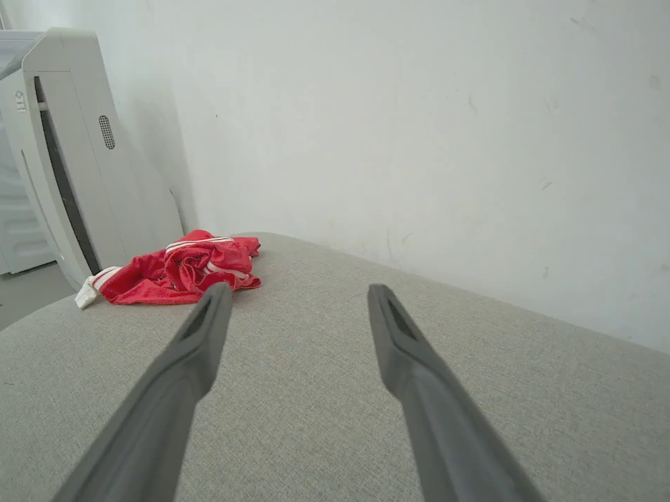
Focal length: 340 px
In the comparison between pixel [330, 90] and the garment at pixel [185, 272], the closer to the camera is the garment at pixel [185, 272].
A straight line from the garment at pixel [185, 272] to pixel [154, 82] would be 94.6 centimetres long.
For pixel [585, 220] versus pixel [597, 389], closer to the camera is pixel [597, 389].
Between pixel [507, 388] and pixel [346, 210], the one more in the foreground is pixel [507, 388].
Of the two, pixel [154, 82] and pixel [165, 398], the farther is pixel [154, 82].
